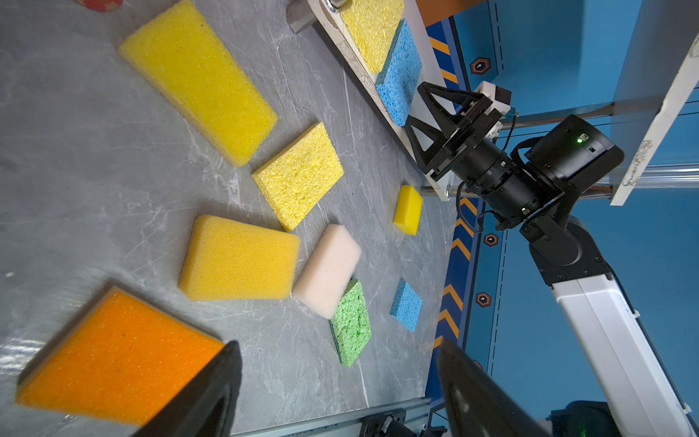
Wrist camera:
Q1. Distance of pixel column 580, row 411 from the lens (cm)?
A1. 32.9

Q2. does pixel column 265, row 73 sit closer to the lens than pixel column 573, row 43 does
(Y/N)
A2. Y

Q3. what's the real distance pixel column 580, row 411 to pixel column 573, row 43
In cm, please.
A3. 61.4

Q4. Which object has the greater depth, pixel column 630, row 157 or pixel column 559, row 215?
A4. pixel column 630, row 157

Q5. Checking: how far is pixel column 232, row 246 from my camera right now (cm)?
A5. 23.3

Q6. Depth to pixel column 185, row 303, please. In cm, please.
A6. 22.8

